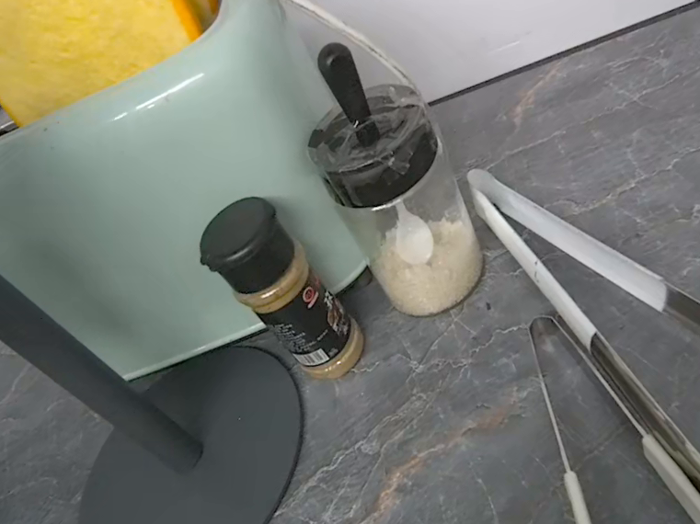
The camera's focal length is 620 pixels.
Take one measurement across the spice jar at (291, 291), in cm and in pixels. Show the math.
True size ≈ 10.9 cm
Opposite edges: (217, 213), (357, 359)
Size in the image = √((357 - 217)² + (359 - 213)²) = 202 px
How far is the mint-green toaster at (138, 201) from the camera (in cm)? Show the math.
True size ≈ 14.9 cm
Opposite edges: (94, 95), (202, 351)
Size in the image = √((202 - 94)² + (351 - 95)²) = 278 px
Depth = focal length · true size / size in the image = 620 · 14.9 / 278 = 33.2 cm
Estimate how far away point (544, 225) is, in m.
0.35
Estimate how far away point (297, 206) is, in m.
0.33
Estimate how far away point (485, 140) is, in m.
0.45
